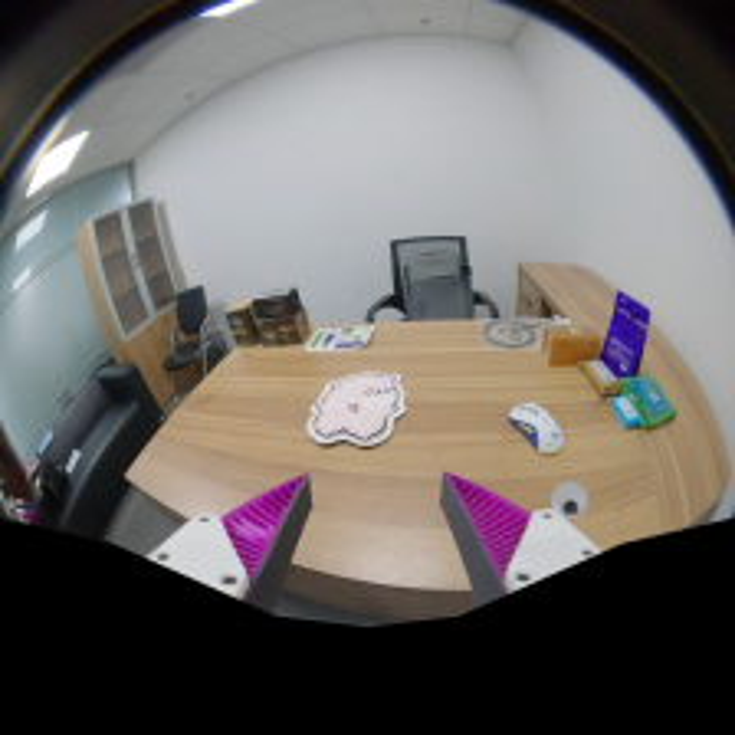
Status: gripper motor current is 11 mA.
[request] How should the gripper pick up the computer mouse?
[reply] Close the fingers gently on its two long sides and lift it straight up.
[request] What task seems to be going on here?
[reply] Tabletop manipulation with a gripper
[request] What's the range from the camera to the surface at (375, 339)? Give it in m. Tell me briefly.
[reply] Its depth is about 0.8 m.
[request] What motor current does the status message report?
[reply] The reported gripper motor current is 11 mA.
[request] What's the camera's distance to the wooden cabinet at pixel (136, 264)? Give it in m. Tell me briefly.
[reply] 1.7 m or so.
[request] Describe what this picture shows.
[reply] A two-fingered gripper faces a wooden office desk holding a mouse, a pale pink mat and some small packages, with chairs, a cabinet and a dark sofa around the room.
